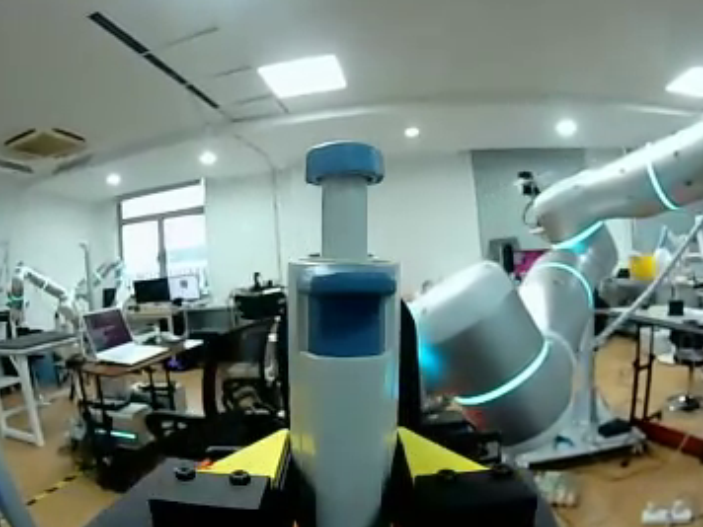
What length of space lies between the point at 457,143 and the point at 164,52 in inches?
142.65

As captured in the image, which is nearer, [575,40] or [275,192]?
[575,40]

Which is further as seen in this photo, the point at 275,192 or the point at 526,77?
the point at 275,192

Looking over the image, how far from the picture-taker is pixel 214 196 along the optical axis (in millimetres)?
5465

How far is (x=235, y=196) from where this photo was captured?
5442mm

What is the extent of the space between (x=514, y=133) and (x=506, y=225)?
4.181 feet

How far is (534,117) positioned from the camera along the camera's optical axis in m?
3.981

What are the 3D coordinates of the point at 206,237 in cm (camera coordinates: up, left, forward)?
(35.6, 196.6, 546.0)

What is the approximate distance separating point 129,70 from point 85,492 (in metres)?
2.719

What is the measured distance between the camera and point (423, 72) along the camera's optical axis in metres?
3.146

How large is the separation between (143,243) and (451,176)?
14.402 ft

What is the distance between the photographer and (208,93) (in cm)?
312.6

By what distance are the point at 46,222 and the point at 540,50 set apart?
590.7cm

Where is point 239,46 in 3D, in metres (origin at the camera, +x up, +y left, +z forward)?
(1.457, 0.732, 2.462)

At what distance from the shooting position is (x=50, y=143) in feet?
10.664

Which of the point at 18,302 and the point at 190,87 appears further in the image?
the point at 190,87

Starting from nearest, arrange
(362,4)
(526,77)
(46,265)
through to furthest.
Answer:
(362,4), (526,77), (46,265)

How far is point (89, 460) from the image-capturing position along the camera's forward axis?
2081mm

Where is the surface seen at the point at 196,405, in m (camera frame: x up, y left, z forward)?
(-1.181, 1.286, 3.182)

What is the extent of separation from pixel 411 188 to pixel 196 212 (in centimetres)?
291.8

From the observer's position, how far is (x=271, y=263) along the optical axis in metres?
5.384

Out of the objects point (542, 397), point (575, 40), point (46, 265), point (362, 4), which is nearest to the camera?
point (542, 397)

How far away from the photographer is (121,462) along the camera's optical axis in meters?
1.997
